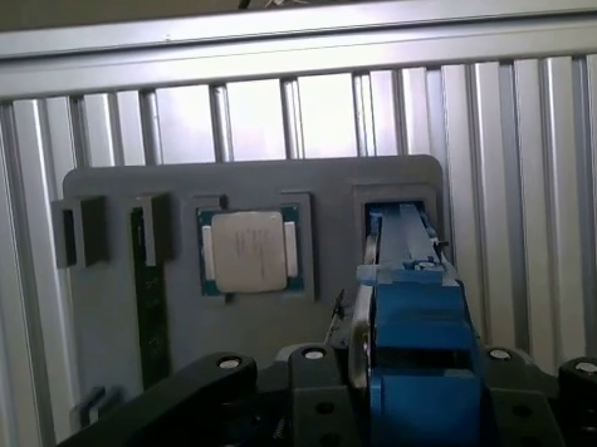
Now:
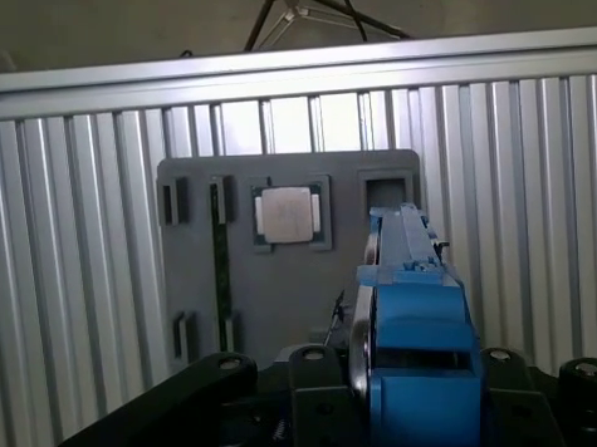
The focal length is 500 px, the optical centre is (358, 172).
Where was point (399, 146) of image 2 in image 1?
[412, 151]
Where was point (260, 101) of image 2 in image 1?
[213, 85]
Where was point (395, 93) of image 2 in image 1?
[407, 75]
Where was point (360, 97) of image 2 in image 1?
[356, 79]
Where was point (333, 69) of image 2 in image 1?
[318, 40]
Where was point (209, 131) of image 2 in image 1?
[139, 130]
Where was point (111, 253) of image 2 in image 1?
[0, 303]
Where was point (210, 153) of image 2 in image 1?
[141, 162]
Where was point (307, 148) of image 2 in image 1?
[280, 155]
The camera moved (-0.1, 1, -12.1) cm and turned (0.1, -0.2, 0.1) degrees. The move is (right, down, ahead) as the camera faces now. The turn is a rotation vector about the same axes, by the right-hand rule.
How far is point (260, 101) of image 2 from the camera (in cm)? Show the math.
In image 1: (213, 85)
Lens distortion: small
Corrected for the turn = (213, 85) rotated by (-0.1, 0.2, -0.1) degrees = (215, 86)
Disparity in x = 215 - 260 = -45 px
Pixels from centre = 215 - 358 = -143 px
Depth = (focal length * move right - pixels from centre * move ahead) / disparity = (500 * (-0.1) - (-143) * (-12.1)) / (-45) = (-50 - 1730.3) / (-45) = -1780.3 / (-45) = 39.6 cm
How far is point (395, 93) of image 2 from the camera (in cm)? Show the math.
In image 1: (407, 75)
Lens distortion: small
Corrected for the turn = (407, 75) rotated by (-0.1, 0.2, -0.1) degrees = (409, 76)
Disparity in y = 76 - 93 = -17 px
Pixels from centre = 76 - 172 = -96 px
Depth = (focal length * move down - pixels from centre * move ahead) / disparity = (500 * 1 - (-96) * (-12.1)) / (-17) = (500 - 1161.6) / (-17) = -661.6 / (-17) = 38.9 cm
